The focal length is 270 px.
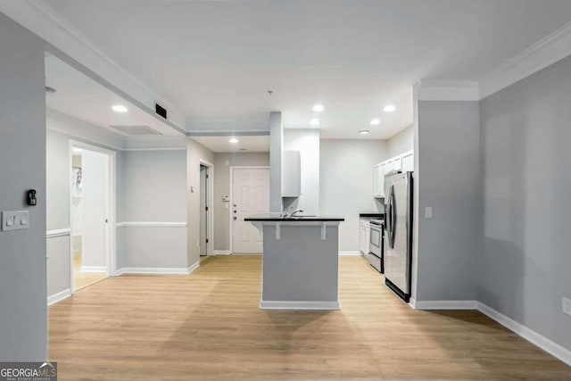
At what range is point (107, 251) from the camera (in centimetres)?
465

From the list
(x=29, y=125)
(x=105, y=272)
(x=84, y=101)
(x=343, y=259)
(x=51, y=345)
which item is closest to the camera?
(x=29, y=125)

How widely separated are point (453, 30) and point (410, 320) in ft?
9.16

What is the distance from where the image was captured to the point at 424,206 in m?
3.21

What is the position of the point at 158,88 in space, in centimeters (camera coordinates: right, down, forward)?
(-158, -126, 338)

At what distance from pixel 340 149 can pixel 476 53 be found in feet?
12.1

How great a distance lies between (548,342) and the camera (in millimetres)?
2346

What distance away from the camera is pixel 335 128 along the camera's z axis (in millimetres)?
5188

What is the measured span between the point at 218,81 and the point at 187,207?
100 inches

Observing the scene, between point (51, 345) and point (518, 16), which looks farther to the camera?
point (51, 345)

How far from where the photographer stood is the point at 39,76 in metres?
1.89

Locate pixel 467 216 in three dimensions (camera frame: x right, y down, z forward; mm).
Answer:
(2141, 304, 3195)

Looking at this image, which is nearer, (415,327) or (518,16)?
(518,16)

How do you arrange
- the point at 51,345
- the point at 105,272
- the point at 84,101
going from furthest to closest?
1. the point at 105,272
2. the point at 84,101
3. the point at 51,345

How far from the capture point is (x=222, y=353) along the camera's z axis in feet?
7.66

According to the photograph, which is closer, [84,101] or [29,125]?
[29,125]

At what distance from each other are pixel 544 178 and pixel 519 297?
1.18m

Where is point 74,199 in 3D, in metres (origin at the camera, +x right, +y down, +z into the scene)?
(-5.09, 0.22, 6.57)

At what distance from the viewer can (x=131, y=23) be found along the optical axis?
6.87ft

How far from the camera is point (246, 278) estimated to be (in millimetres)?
4496

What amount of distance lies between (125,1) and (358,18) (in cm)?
164

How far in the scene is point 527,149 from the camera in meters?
2.58

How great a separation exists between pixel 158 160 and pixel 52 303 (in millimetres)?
2519
